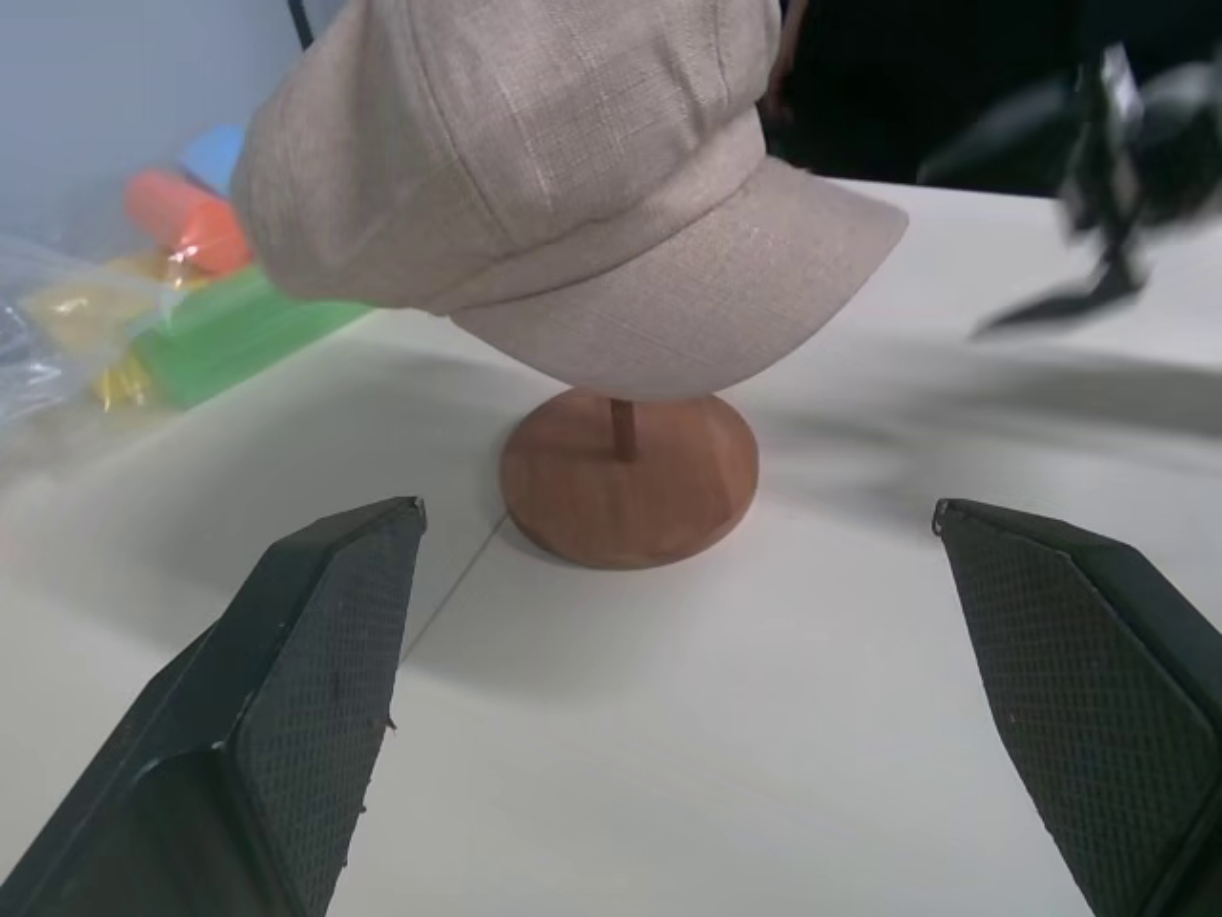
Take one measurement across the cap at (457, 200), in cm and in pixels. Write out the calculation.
Actual size ≈ 21.5 cm
Edges: (233, 200), (867, 200)
Apparent size = 867 - 233 = 634 px
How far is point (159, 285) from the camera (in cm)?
48.3
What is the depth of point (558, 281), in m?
0.236
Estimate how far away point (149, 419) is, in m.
0.450
